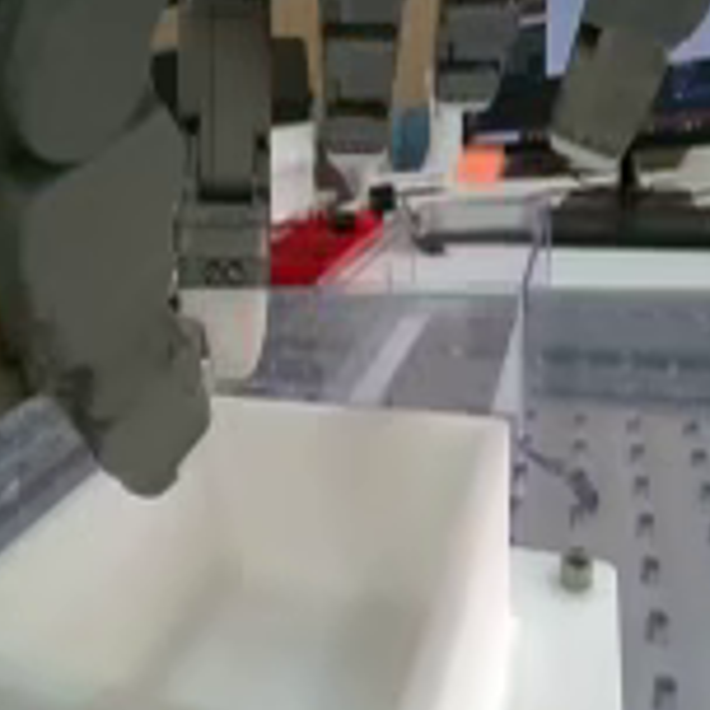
Which one is closer up, the spot at pixel <665, 502> or the spot at pixel <502, 385>?
The spot at pixel <665, 502> sits closer.
Which one is closer up, the spot at pixel <698, 184> or the spot at pixel <273, 604>?
The spot at pixel <273, 604> sits closer.
Which one is closer up, the spot at pixel <478, 674> or the spot at pixel <319, 674>?
The spot at pixel <478, 674> sits closer.
In three-dimensional space, how far apart are the spot at pixel <502, 385> and the spot at pixel <698, 184> (mm)?
~1003 millimeters
How far from the camera would you say the spot at pixel <305, 511> is (mm)?
Maybe 198 millimeters.
